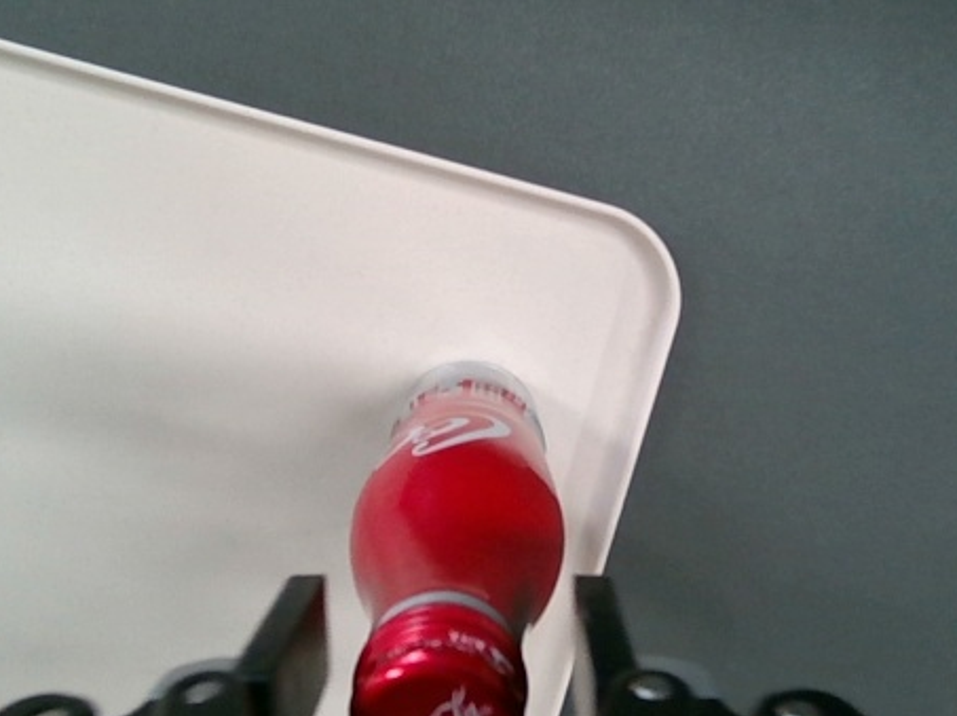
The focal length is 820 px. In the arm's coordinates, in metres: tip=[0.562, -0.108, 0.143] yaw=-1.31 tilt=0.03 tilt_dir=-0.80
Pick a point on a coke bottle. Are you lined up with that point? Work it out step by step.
Coke bottle: at (448, 622)
Spot straight below the gripper: (438, 616)
Error right in the picture: about 0.003 m
Error up in the picture: about 0.007 m
Picture right, in the arm's axes = (cos(yaw), sin(yaw)) = (cos(-1.31), sin(-1.31)) = (0.258, -0.966)
Picture up, in the arm's axes = (-sin(yaw), cos(yaw)) = (0.966, 0.258)
Move = error right * picture right + error up * picture up = 0.003 * (0.258, -0.966) + 0.007 * (0.966, 0.258) = (0.008, -0.001) m
Goal = tip + move = (0.562, -0.108) + (0.008, -0.001) = (0.570, -0.109) m
Distance to move = sqrt(0.008^2 + (-0.001)^2) = 0.008 m
Lined up (within 0.02 m)? 0.008 < 0.02, so yes
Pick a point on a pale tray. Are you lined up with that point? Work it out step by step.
Pale tray: at (121, 360)
Spot straight below the gripper: (438, 616)
Error right in the picture: about -0.119 m
Error up in the picture: about 0.033 m
Picture right, in the arm's axes = (cos(yaw), sin(yaw)) = (cos(-1.31), sin(-1.31)) = (0.258, -0.966)
Picture up, in the arm's axes = (-sin(yaw), cos(yaw)) = (0.966, 0.258)
Move = error right * picture right + error up * picture up = -0.119 * (0.258, -0.966) + 0.033 * (0.966, 0.258) = (0.001, 0.123) m
Goal = tip + move = (0.562, -0.108) + (0.001, 0.123) = (0.563, 0.015) m
Distance to move = sqrt(0.001^2 + 0.123^2) = 0.123 m
Lined up (within 0.02 m)? 0.123 >= 0.02, so no
